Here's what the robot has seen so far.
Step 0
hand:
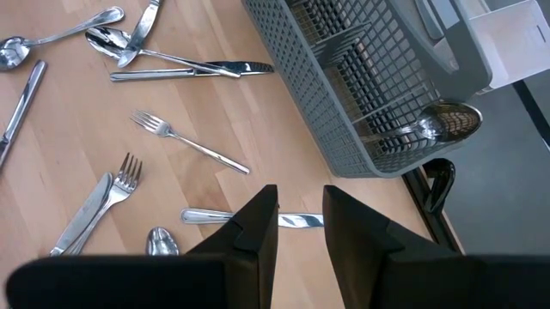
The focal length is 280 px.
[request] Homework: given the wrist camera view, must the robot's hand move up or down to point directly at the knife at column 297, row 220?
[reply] down
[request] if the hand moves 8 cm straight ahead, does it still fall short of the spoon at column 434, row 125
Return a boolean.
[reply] true
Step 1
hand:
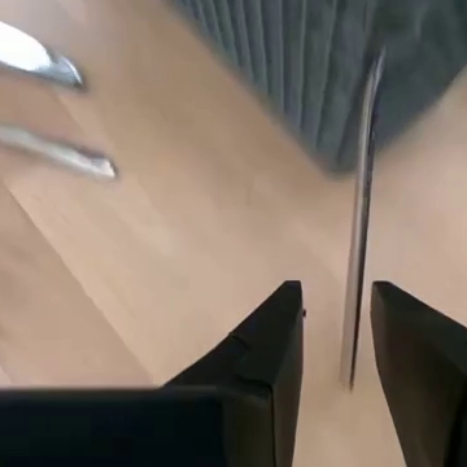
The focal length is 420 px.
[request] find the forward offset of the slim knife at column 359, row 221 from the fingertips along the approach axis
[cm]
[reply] 10.5
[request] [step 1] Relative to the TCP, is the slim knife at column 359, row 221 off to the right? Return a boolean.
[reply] true
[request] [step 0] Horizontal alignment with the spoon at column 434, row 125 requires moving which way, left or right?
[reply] right
